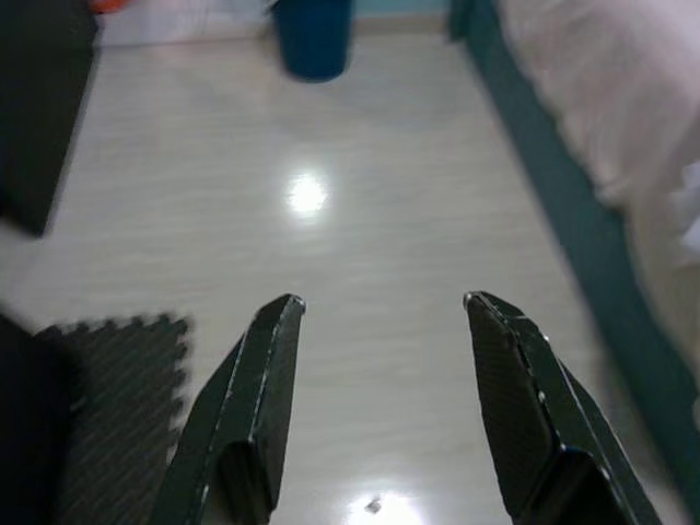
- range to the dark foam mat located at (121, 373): 81 cm
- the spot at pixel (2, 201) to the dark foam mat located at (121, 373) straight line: 44 cm
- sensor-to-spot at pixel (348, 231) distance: 100 cm
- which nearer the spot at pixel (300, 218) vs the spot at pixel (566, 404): The spot at pixel (566, 404)
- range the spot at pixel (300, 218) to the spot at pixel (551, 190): 57 cm
